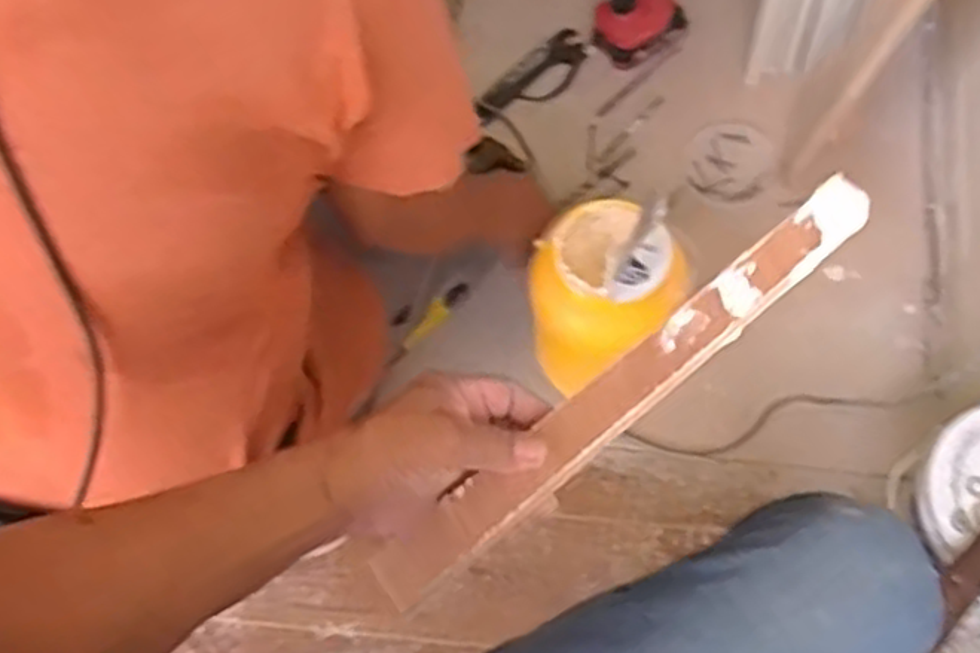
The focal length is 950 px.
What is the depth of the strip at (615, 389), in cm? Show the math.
Endpoints: (382, 591), (866, 192)
True size: about 37.0 cm
Size in the image = sqrt((866 - 382)^2 + (591 - 192)^2) = 627 px
Distance from the camera = focal length * true size / size in the image = 950 * 37.0 / 627 = 56.1 cm
